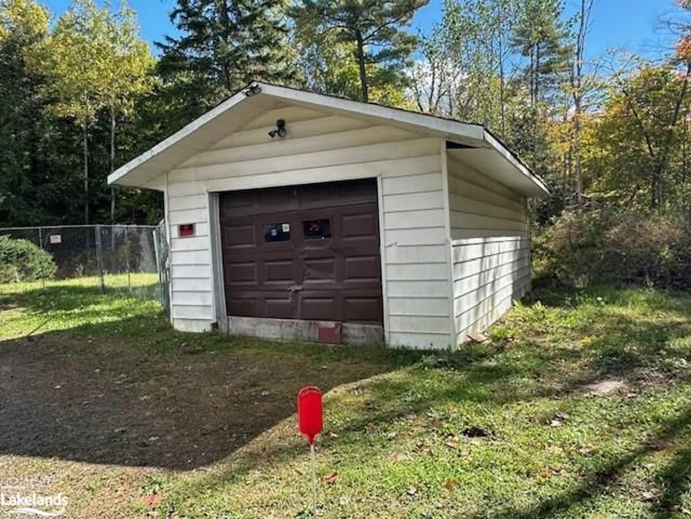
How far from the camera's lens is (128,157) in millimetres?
25562

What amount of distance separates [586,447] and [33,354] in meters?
6.93

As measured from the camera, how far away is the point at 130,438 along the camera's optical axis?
150 inches

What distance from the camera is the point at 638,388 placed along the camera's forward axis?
170 inches

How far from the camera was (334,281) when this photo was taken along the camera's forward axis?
21.3ft

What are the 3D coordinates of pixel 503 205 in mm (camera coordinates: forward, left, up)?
(9422, -3007, 1030)

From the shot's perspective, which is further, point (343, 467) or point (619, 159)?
point (619, 159)

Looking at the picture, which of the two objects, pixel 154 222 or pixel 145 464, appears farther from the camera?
pixel 154 222

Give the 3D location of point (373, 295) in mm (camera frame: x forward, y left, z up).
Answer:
(6246, -355, -451)

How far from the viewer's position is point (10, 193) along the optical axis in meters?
21.9

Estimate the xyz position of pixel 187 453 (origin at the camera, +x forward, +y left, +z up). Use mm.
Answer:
(3490, 1116, -1364)

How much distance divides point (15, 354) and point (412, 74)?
18.4 m

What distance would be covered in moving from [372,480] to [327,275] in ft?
12.5

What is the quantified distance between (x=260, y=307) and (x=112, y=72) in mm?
17729

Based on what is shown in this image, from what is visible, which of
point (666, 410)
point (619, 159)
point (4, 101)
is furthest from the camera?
point (4, 101)

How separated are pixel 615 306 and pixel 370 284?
4508 mm

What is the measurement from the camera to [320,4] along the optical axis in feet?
63.1

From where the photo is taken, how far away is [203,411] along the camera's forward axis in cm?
432

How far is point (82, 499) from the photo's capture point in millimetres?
2912

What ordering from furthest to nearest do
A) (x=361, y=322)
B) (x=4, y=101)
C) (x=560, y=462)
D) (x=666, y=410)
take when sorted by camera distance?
(x=4, y=101) > (x=361, y=322) > (x=666, y=410) > (x=560, y=462)

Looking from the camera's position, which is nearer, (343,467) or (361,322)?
(343,467)

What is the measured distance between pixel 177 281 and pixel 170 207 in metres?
1.15

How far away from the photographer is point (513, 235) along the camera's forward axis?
10266mm
